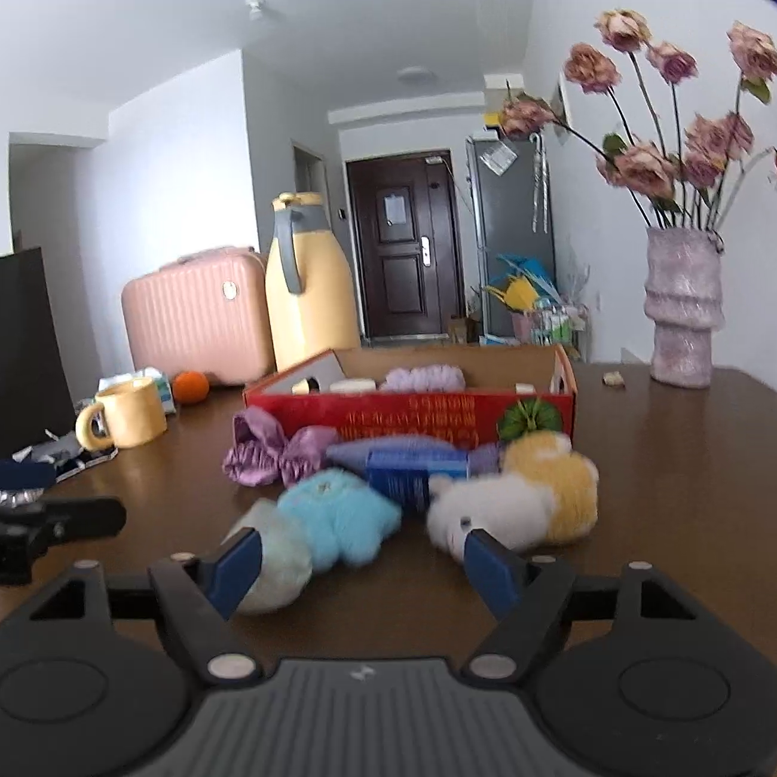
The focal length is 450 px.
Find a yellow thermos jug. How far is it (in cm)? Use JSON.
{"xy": [311, 303], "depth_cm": 61.7}
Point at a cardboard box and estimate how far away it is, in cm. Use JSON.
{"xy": [471, 419], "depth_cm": 37.4}
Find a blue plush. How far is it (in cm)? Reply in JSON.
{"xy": [345, 519], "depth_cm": 28.7}
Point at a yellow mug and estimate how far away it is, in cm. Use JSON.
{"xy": [132, 411], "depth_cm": 53.7}
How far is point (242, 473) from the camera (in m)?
0.409
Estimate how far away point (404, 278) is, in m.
4.662
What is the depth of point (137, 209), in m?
2.790
